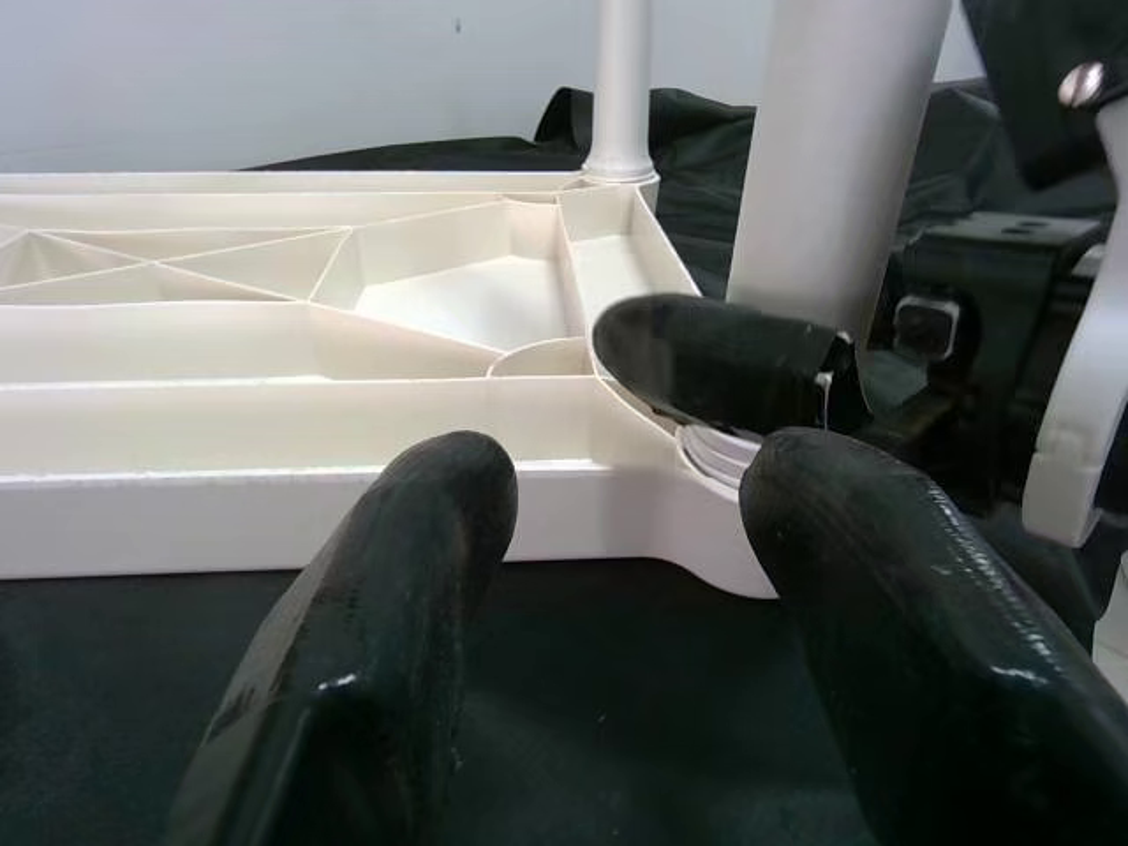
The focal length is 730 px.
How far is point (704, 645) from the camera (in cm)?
18.6
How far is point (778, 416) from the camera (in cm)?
14.4
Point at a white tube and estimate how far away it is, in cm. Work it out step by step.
Position in the image: (852, 62)
Opposite edges: (754, 132), (908, 171)
Apparent span = √((908 − 754)² + (171 − 132)²) = 159 px
Real span ≈ 3.2 cm
Depth = focal length × real span / apparent span = 730 × 3.2 / 159 = 14.7 cm
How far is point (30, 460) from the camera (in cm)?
18.8
